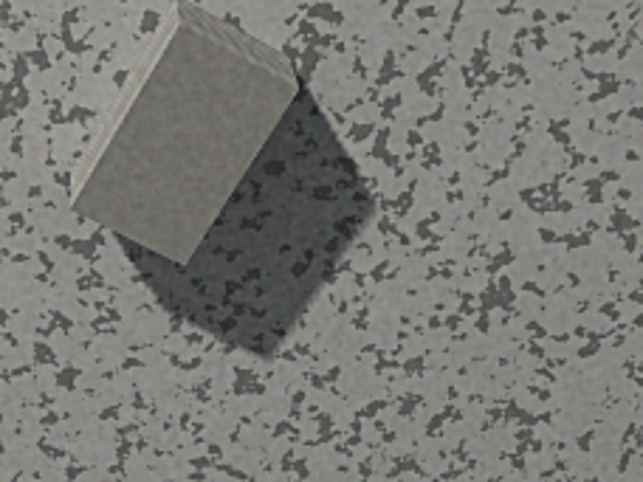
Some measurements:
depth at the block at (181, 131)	0.250 metres.
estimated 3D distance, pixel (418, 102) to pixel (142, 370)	0.072 metres.
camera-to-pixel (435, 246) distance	0.283 metres.
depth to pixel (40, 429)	0.291 metres.
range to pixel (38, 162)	0.266 metres.
